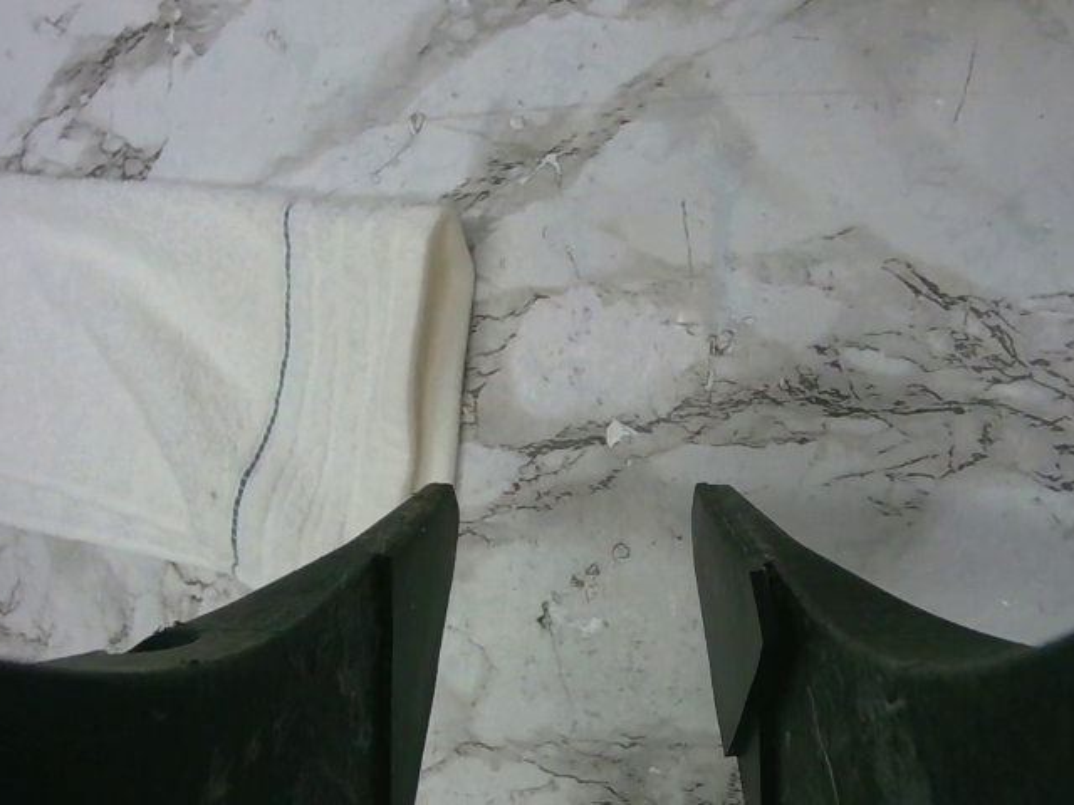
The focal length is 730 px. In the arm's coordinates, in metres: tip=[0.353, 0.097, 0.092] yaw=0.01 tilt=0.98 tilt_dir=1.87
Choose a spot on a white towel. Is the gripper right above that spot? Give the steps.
White towel: pixel (182, 344)
Where the gripper would land: (687, 476)
Gap right in the picture ≈ -0.218 m
Gap up in the picture ≈ 0.052 m
Picture right, in the arm's axes = (cos(yaw), sin(yaw)) = (cos(0.01), sin(0.01)) = (1.000, 0.010)
Picture up, in the arm's axes = (-sin(yaw), cos(yaw)) = (-0.010, 1.000)
Move = gap right × picture right + gap up × picture up = -0.218 × (1.000, 0.010) + 0.052 × (-0.010, 1.000) = (-0.219, 0.050) m
Goal = tip + move = (0.353, 0.097) + (-0.219, 0.050) = (0.134, 0.147) m
Length of the move = √((-0.219)² + 0.050²) = 0.225 m
Lined up (within 0.02 m)? 0.225 ≥ 0.02, so no
